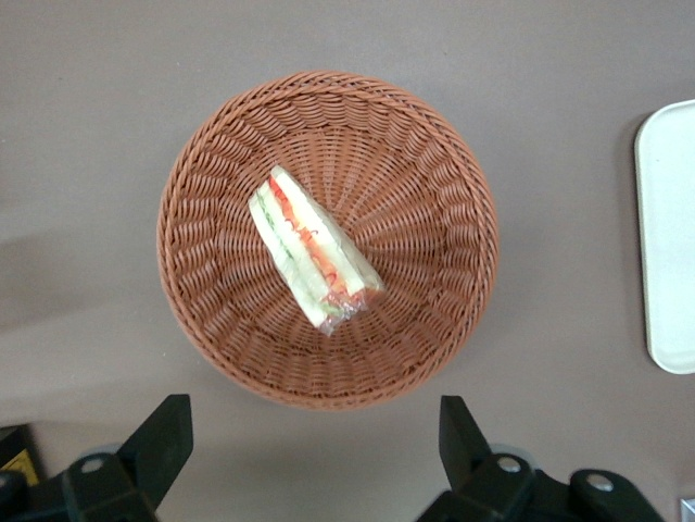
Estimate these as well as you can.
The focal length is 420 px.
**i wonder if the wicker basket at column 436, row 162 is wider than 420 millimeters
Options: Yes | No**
No

